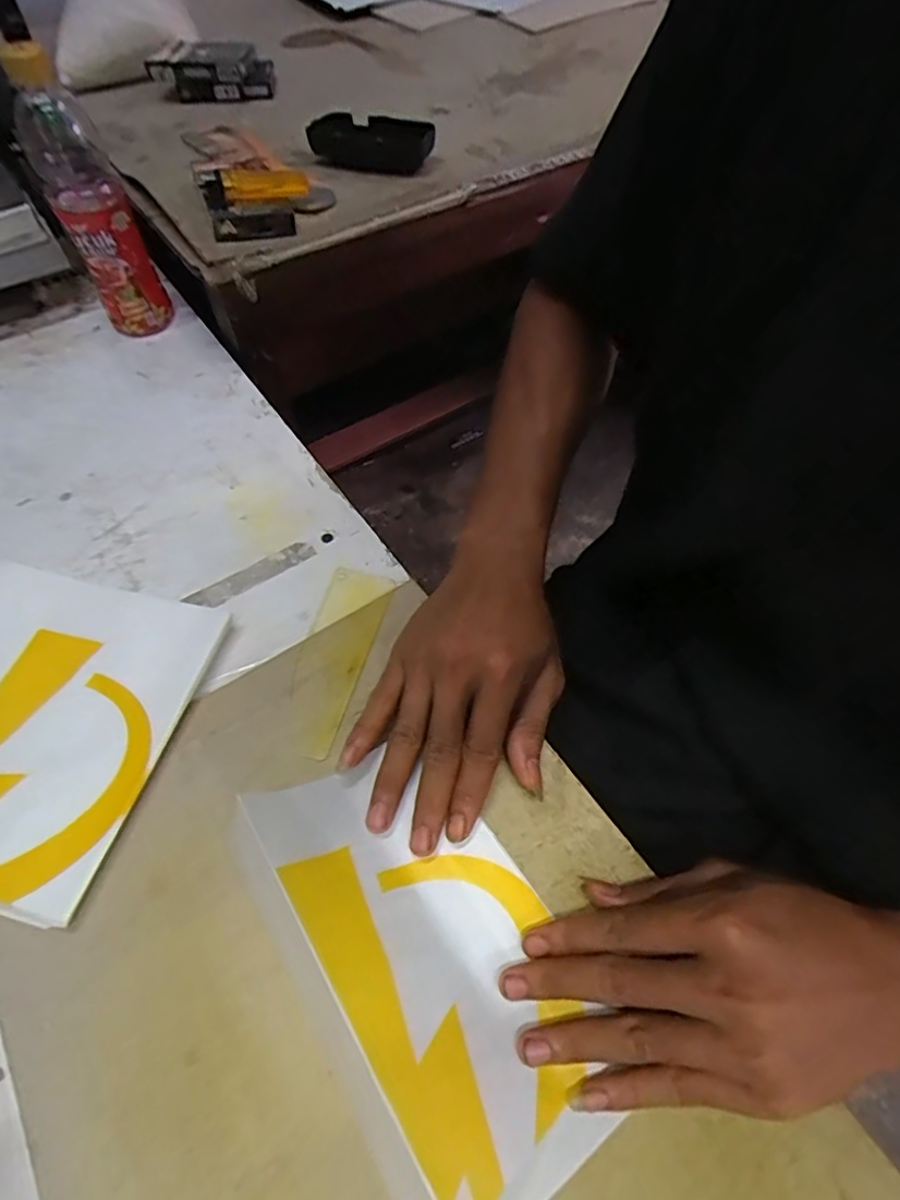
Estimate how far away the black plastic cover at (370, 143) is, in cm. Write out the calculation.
Endpoints: (306, 135), (433, 149)
Real size ~ 10.9 cm
Apparent size = sqrt((433 - 306)**2 + (149 - 135)**2) = 128 px
Focal length ~ 610 px
Depth = focal length * real size / apparent size = 610 * 10.9 / 128 = 51.9 cm
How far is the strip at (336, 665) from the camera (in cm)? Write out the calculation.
Endpoints: (377, 574), (304, 757)
Real size ~ 11.8 cm
Apparent size = sqrt((377 - 304)**2 + (757 - 574)**2) = 197 px
Depth = focal length * real size / apparent size = 610 * 11.8 / 197 = 36.5 cm
